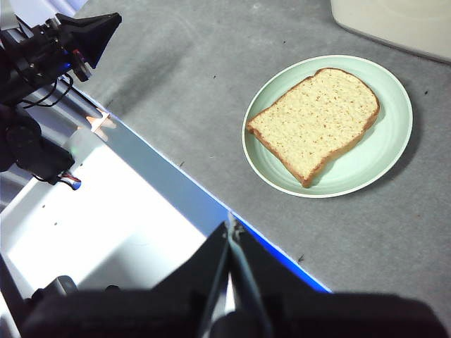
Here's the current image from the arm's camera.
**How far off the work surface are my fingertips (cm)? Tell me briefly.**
The tips are 24.4 cm up.

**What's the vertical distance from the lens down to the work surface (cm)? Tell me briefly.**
The camera is at 36.8 cm.

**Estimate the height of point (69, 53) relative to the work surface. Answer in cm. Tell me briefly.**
Its height is 15.3 cm.

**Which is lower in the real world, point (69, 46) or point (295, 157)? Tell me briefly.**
It's point (295, 157).

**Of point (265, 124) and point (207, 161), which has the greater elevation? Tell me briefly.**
Point (265, 124) is higher.

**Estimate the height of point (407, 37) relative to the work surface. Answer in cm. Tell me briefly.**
Its height is 3.5 cm.

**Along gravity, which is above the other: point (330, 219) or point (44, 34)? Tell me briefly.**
Point (44, 34) is higher.

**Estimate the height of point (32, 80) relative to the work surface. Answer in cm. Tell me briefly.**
It's 16.1 cm up.

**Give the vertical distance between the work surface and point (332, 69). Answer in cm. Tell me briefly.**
It's 2.1 cm up.

